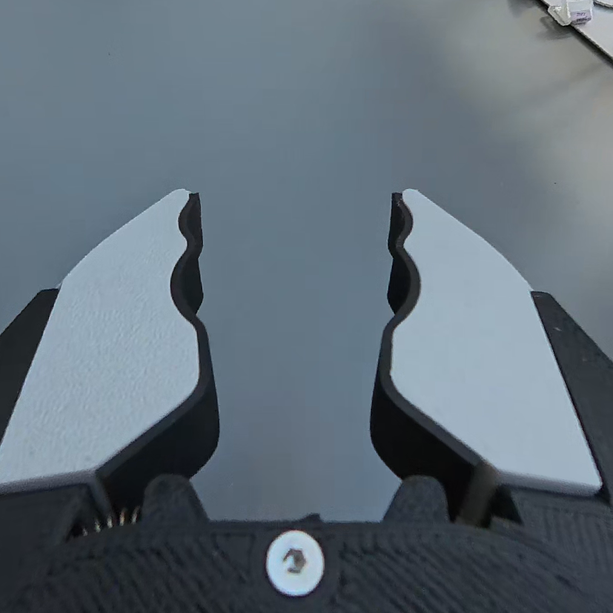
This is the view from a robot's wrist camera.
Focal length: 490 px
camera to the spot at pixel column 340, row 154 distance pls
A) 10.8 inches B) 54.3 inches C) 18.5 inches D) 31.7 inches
A)
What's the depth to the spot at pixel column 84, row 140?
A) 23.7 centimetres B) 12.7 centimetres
A)
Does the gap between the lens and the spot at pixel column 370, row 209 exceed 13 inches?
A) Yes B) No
B)
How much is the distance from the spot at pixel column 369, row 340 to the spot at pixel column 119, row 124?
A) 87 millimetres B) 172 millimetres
B)
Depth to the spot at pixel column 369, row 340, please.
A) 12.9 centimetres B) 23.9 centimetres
B)
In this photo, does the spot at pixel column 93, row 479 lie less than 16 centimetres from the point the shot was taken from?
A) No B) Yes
B)
